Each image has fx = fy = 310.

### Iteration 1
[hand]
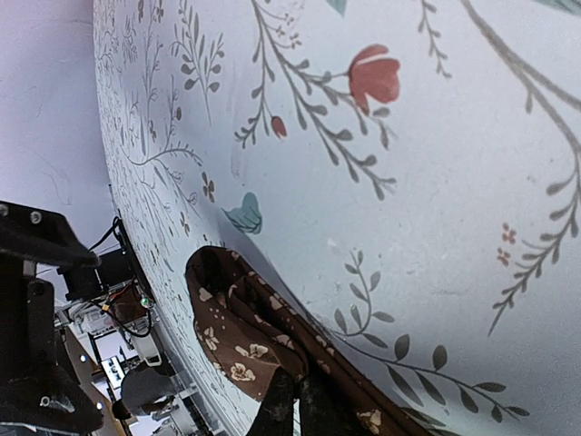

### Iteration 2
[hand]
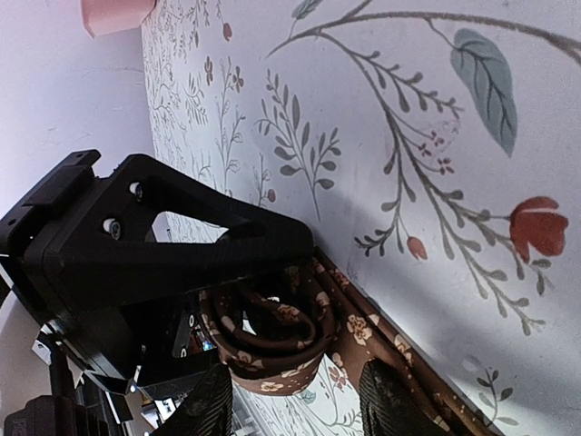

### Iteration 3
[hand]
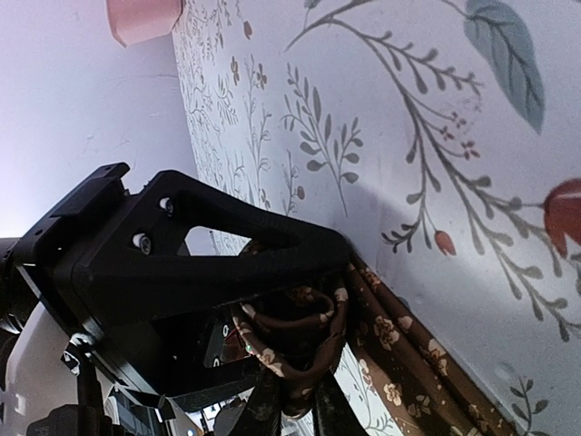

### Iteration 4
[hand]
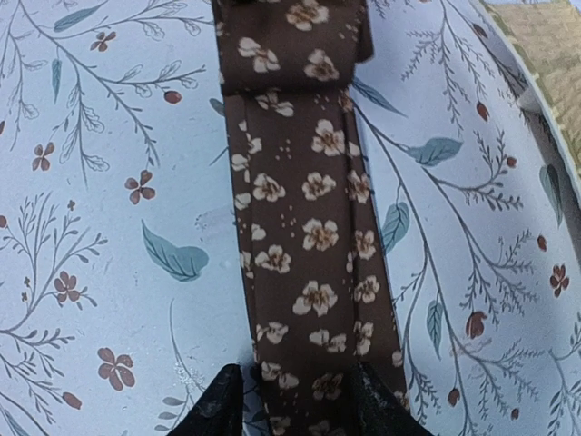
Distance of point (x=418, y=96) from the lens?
12.1 centimeters.
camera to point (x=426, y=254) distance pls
10.9 centimeters.
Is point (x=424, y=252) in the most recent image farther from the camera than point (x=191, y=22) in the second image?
No.
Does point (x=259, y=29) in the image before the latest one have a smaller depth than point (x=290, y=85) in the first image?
No.
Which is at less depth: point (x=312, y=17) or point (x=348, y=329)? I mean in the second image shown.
Point (x=312, y=17).
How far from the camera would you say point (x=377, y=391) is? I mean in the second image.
7.5 centimeters.
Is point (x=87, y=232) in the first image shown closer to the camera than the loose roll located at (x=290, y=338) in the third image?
No.
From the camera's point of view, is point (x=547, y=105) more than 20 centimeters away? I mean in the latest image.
No.
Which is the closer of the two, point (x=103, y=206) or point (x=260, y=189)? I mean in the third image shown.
Point (x=103, y=206).
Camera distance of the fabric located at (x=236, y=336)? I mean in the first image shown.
9.2 centimeters.
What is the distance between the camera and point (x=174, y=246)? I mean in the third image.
11.0 centimeters.
